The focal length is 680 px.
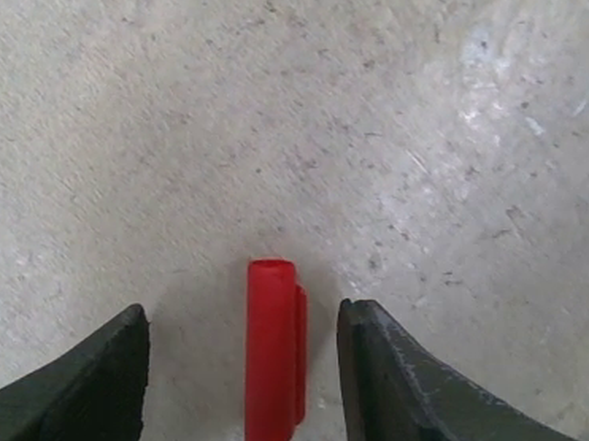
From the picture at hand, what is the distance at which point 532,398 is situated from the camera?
177mm

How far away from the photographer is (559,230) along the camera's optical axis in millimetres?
172

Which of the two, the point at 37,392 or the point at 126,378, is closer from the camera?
the point at 37,392

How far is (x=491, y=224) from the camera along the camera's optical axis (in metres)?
0.169

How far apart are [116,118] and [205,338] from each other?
2.14 inches

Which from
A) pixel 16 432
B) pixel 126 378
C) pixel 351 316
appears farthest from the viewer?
pixel 351 316

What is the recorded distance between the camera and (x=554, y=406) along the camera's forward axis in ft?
0.585

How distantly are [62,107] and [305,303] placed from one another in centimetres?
7.0

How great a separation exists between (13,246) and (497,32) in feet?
0.403

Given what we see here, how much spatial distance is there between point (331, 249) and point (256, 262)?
0.019m

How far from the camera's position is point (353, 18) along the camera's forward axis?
0.513ft

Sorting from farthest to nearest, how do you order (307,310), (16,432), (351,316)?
(307,310) > (351,316) > (16,432)

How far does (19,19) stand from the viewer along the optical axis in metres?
0.144

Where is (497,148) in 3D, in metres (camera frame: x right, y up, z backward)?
(0.050, 0.018, -0.167)

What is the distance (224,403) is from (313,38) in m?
0.088

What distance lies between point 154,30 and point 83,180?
0.037 metres

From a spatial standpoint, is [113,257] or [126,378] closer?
[126,378]

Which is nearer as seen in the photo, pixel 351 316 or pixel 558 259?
pixel 351 316

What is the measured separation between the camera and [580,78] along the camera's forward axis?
16.8cm

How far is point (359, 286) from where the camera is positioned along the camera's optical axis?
165mm

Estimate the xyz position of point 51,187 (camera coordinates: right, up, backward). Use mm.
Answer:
(-54, 7, -150)

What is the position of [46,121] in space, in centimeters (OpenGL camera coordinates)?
(-5.4, 2.2, -14.8)

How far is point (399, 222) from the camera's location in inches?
6.48
